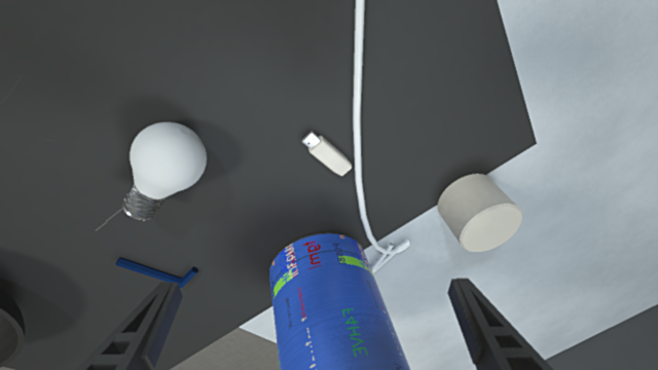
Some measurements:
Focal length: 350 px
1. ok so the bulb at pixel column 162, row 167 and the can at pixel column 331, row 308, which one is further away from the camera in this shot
can
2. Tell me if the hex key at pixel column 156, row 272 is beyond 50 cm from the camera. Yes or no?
No.
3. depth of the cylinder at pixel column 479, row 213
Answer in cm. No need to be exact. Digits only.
22
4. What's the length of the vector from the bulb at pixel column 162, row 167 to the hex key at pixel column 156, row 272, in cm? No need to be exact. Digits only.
11
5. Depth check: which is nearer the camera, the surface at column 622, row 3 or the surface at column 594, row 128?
surface at column 622, row 3
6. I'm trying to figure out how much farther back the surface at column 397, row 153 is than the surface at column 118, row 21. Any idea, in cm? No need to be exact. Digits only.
8
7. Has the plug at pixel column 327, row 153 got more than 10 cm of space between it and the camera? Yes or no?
Yes.
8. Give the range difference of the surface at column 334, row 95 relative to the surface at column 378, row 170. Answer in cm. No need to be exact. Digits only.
-4
